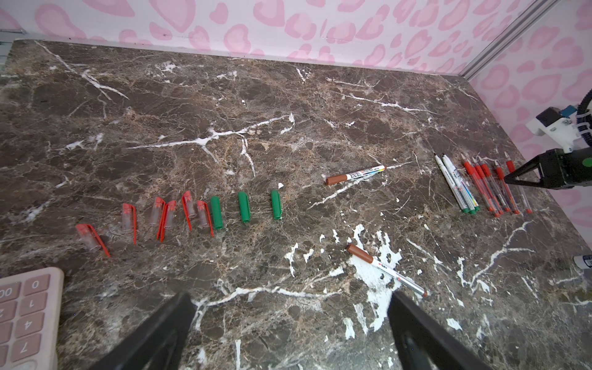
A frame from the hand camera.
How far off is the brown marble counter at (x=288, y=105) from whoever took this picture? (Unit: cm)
About 42.2 cm
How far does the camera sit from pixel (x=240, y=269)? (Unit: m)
About 0.275 m
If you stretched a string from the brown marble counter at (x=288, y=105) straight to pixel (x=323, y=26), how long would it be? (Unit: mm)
About 210 mm
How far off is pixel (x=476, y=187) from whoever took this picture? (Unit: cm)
About 47.5 cm
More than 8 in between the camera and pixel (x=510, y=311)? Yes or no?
Yes
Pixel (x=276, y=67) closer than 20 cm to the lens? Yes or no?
No
